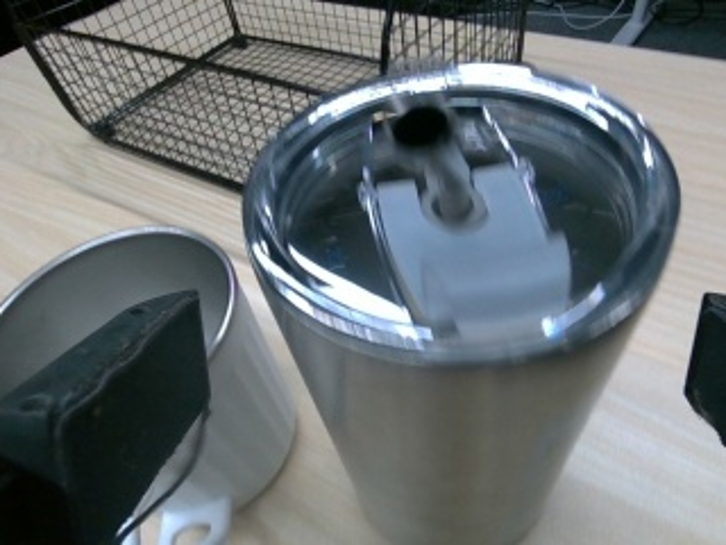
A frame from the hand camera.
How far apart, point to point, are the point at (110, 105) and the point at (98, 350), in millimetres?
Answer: About 497 millimetres apart.
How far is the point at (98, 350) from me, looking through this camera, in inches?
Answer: The camera is 2.7 inches from the point at (98, 350).
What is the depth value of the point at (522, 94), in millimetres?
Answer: 130 millimetres, roughly.
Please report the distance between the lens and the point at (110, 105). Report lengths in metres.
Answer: Roughly 0.489 metres.
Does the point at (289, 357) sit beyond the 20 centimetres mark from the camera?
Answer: yes
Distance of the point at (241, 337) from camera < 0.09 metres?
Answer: no
